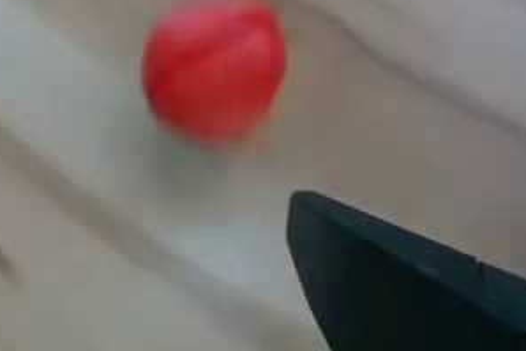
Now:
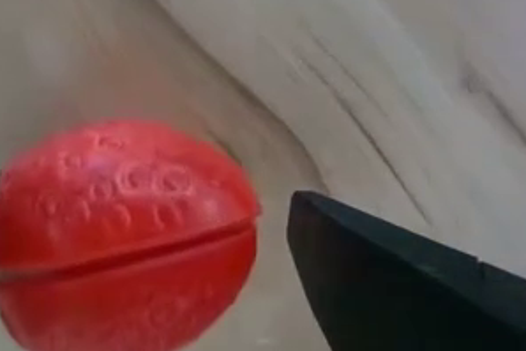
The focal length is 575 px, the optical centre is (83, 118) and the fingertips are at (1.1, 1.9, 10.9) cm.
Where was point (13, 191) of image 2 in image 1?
[154, 42]
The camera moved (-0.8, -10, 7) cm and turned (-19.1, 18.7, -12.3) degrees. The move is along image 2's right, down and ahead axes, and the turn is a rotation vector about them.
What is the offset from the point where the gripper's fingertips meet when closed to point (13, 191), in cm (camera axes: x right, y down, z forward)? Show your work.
Match in image 1: (154, 42)
Lens distortion: small
Without the rotation = (154, 42) rotated by (19.1, -18.7, 12.3) degrees = (1, -174)
Shift in y = -174 - 191 = -365 px
Pixels from centre = -174 - 118 = -292 px
Depth = (focal length * move down - pixels from centre * move ahead) / shift = (575 * (-10) - (-292) * 7) / (-365) = (-5750 - (-2044)) / (-365) = -3706 / (-365) = 10.2 cm
Right of the camera = (x - centre x) * depth / focal length = (13 - 83) * 10.2 / 575 = -1.2 cm
Down from the camera = (y - centre y) * depth / focal length = (191 - 118) * 10.2 / 575 = 1.3 cm
From the fingertips = (right, down, depth) - fingertips = (-1.2, 1.3, 10.2) - (1.1, 1.9, 10.9) = (-2.3, -0.6, -0.7) cm
Between the fingers? maybe
